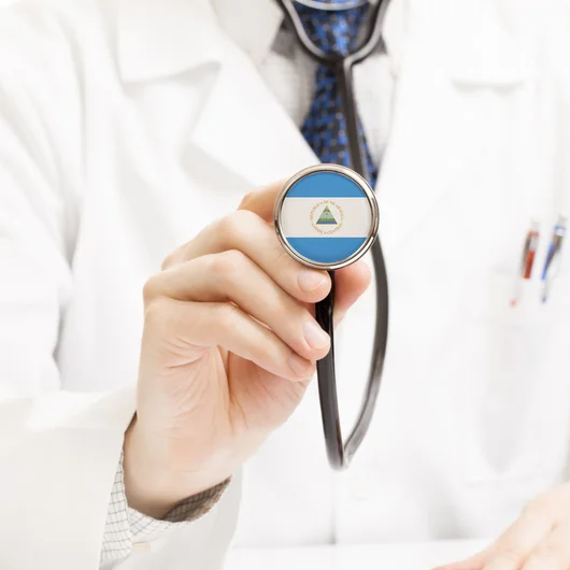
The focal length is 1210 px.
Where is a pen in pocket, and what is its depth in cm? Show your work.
Position in the image: (553, 257)
Edge pixels: (542, 301), (563, 217)
Size in pixels = sqrt((563 - 542)^2 + (301 - 217)^2) = 87 px
True size: about 8.2 cm
Depth = focal length * true size / size in pixels = 1210 * 8.2 / 87 = 114.0 cm
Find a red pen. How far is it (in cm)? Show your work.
Position in the image: (527, 258)
Edge pixels: (514, 305), (537, 223)
Size in pixels = sqrt((537 - 514)^2 + (305 - 223)^2) = 85 px
True size: about 8.1 cm
Depth = focal length * true size / size in pixels = 1210 * 8.1 / 85 = 115.3 cm
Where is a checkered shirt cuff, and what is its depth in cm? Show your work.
Position in the image: (144, 525)
Edge pixels: (103, 532), (225, 489)
Size in pixels = sqrt((225 - 103)^2 + (532 - 489)^2) = 129 px
True size: about 9.8 cm
Depth = focal length * true size / size in pixels = 1210 * 9.8 / 129 = 91.9 cm
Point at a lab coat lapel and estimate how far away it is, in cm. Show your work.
Position in the image: (248, 125)
Edge pixels: (222, 46), (280, 177)
Size in pixels = sqrt((280 - 222)^2 + (177 - 46)^2) = 143 px
True size: about 13.2 cm
Depth = focal length * true size / size in pixels = 1210 * 13.2 / 143 = 111.7 cm
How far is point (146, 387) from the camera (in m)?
0.848
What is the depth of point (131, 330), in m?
1.099
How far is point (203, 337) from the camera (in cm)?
79.9
